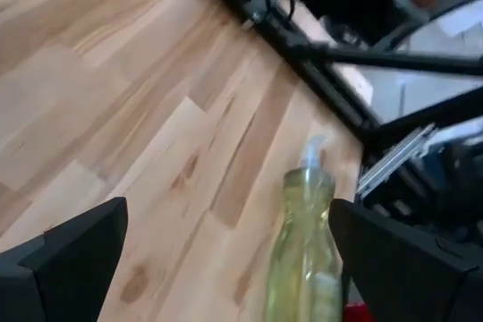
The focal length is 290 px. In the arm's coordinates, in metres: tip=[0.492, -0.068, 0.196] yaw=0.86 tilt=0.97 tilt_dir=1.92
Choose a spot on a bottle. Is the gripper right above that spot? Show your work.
Bottle: pixel (305, 241)
Spot straight below the gripper: (97, 264)
Gap right in the picture ≈ 0.202 m
Gap up in the picture ≈ 0.032 m
Picture right, in the arm's axes = (cos(yaw), sin(yaw)) = (cos(0.86), sin(0.86)) = (0.652, 0.758)
Picture up, in the arm's axes = (-sin(yaw), cos(yaw)) = (-0.758, 0.652)
Move = gap right × picture right + gap up × picture up = 0.202 × (0.652, 0.758) + 0.032 × (-0.758, 0.652) = (0.107, 0.174) m
Goal = tip + move = (0.492, -0.068) + (0.107, 0.174) = (0.599, 0.106) m
Length of the move = √(0.107² + 0.174²) = 0.204 m
Lined up (within 0.02 m)? 0.204 ≥ 0.02, so no
